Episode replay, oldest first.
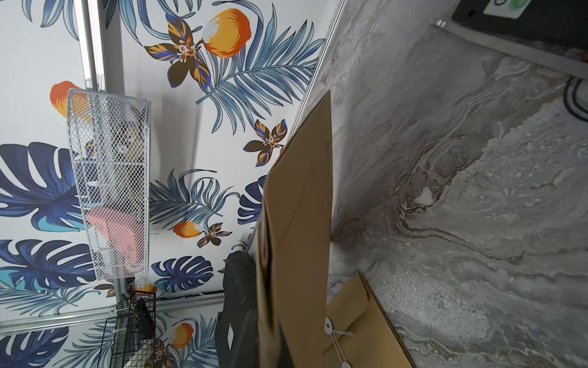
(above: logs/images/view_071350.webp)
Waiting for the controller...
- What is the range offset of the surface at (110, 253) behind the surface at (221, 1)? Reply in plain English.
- Subtracting the depth of the surface at (221, 1) from that of the surface at (110, 253) gives 8.5 cm.
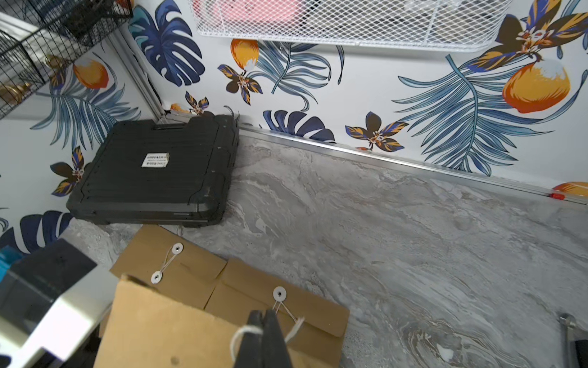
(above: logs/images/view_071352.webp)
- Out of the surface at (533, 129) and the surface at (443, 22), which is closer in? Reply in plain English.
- Measured from the camera, the closer of the surface at (533, 129) and the surface at (443, 22) is the surface at (443, 22).
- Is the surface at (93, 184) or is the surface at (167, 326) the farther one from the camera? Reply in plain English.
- When the surface at (93, 184) and the surface at (167, 326) are compared by camera distance, the farther is the surface at (93, 184).
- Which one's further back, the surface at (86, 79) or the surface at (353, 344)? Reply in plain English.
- Between the surface at (86, 79) and the surface at (353, 344), the more distant from the lens is the surface at (86, 79).
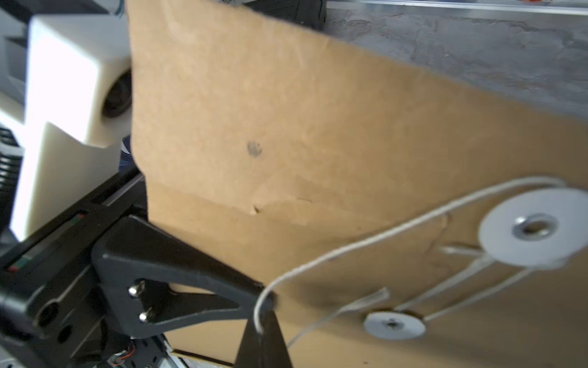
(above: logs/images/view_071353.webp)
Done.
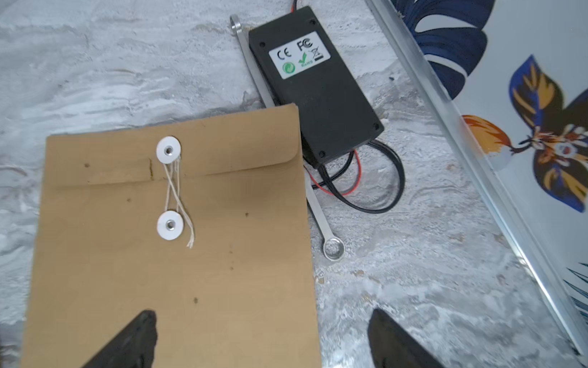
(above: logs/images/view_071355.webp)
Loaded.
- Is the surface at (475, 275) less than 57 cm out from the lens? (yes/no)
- Yes.
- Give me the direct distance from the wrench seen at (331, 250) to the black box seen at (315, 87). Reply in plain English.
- The distance from the wrench seen at (331, 250) to the black box seen at (315, 87) is 14.1 cm.
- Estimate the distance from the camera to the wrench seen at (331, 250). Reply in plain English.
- The camera's distance to the wrench seen at (331, 250) comes out to 22.4 cm.
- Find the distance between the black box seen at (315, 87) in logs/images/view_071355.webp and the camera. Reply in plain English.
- Measured from the camera, the black box seen at (315, 87) in logs/images/view_071355.webp is 23.1 cm away.
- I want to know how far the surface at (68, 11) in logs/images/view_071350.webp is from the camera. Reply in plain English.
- The estimated depth of the surface at (68, 11) in logs/images/view_071350.webp from the camera is 32.0 cm.
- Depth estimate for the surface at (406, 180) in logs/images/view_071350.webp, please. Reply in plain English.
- The distance between the lens and the surface at (406, 180) in logs/images/view_071350.webp is 32.3 cm.
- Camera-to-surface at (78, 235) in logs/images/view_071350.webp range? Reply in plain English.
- The photo places the surface at (78, 235) in logs/images/view_071350.webp at a depth of 55.6 cm.
